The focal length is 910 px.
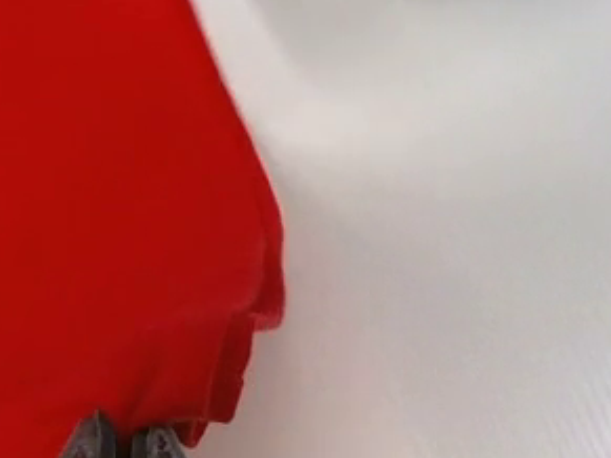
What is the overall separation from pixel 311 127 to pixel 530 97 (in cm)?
7.6

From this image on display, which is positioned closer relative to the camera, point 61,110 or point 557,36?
point 557,36

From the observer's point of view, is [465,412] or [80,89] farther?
[80,89]

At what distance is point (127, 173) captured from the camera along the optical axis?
35.8cm

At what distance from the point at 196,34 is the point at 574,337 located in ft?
0.596

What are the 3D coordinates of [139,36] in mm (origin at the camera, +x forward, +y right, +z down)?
(373, -69, -78)

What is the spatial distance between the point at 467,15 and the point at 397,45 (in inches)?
1.01

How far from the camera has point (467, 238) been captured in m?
0.324

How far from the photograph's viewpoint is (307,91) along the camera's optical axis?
1.152 feet

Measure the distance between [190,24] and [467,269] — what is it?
14.8 cm

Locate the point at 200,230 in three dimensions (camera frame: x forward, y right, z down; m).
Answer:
(0.345, -0.041, 0.001)

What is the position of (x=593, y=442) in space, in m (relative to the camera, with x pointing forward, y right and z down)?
(0.299, 0.089, 0.068)

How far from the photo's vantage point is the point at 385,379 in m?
0.317

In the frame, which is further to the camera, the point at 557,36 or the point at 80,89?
the point at 80,89

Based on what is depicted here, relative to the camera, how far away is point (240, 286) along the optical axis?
0.334 metres

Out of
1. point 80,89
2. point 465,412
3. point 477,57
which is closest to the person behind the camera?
point 465,412

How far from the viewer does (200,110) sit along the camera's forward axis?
0.358m

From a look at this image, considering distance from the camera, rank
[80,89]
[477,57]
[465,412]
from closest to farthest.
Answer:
[465,412]
[477,57]
[80,89]

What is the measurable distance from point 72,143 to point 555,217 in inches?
7.32

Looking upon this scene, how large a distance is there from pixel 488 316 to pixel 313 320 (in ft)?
0.192

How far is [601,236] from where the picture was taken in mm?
315

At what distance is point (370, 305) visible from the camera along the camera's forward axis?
325 millimetres

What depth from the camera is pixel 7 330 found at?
35.2 centimetres
